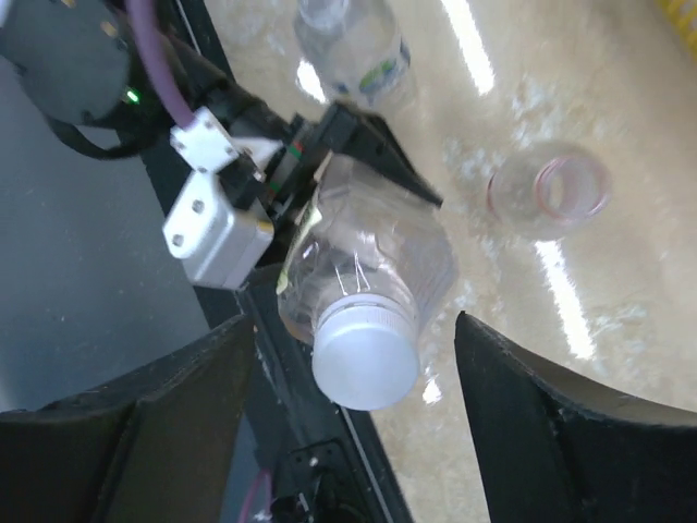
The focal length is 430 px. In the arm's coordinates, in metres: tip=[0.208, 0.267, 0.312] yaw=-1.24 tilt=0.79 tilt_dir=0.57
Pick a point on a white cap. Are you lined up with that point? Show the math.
White cap: at (366, 354)
Going straight down, the gripper lands at: (353, 319)
Offset right in the image ≈ 0.004 m
Offset up in the image ≈ -0.013 m
Image right, in the arm's axes = (cos(yaw), sin(yaw)) = (cos(-1.24), sin(-1.24)) = (0.325, -0.946)
Image up, in the arm's axes = (-sin(yaw), cos(yaw)) = (0.946, 0.325)
Move = offset right × image right + offset up × image up = 0.004 × (0.325, -0.946) + (-0.013) × (0.946, 0.325) = (-0.011, -0.008) m
New position = tip + move = (0.208, 0.267) + (-0.011, -0.008) = (0.197, 0.259) m
Distance to move = √((-0.011)² + (-0.008)²) = 0.014 m
Lined up (within 0.02 m)? 0.014 < 0.02, so yes
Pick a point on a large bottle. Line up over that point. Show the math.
Large bottle: at (368, 271)
Going straight down, the gripper lands at: (353, 319)
Offset right in the image ≈ -0.002 m
Offset up in the image ≈ 0.012 m
Image right, in the arm's axes = (cos(yaw), sin(yaw)) = (cos(-1.24), sin(-1.24)) = (0.325, -0.946)
Image up, in the arm's axes = (-sin(yaw), cos(yaw)) = (0.946, 0.325)
Move = offset right × image right + offset up × image up = -0.002 × (0.325, -0.946) + 0.012 × (0.946, 0.325) = (0.011, 0.006) m
New position = tip + move = (0.208, 0.267) + (0.011, 0.006) = (0.219, 0.273) m
Distance to move = √(0.011² + 0.006²) = 0.013 m
Lined up already (within 0.02 m)? 0.013 < 0.02, so yes
